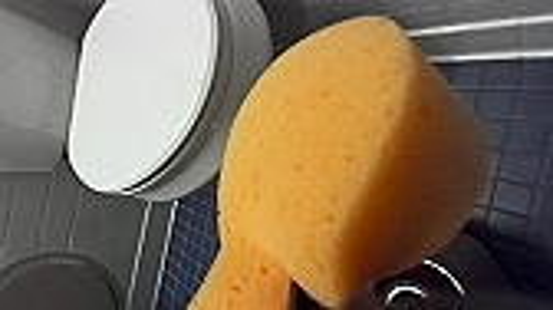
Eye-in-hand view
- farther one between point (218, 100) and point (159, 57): Point (159, 57).
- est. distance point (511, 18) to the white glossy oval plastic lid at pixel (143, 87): 22 inches.
